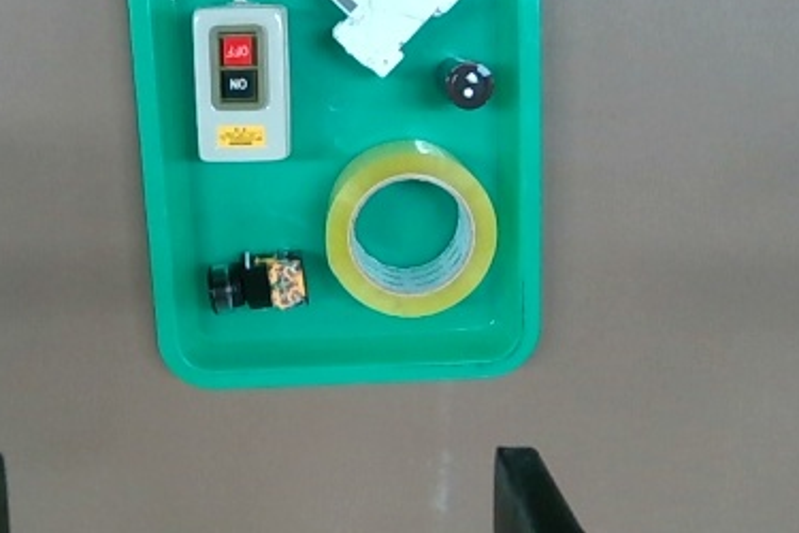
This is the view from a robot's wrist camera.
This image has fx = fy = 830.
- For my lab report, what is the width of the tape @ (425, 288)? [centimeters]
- 10.9cm
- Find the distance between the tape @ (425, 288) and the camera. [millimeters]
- 548mm
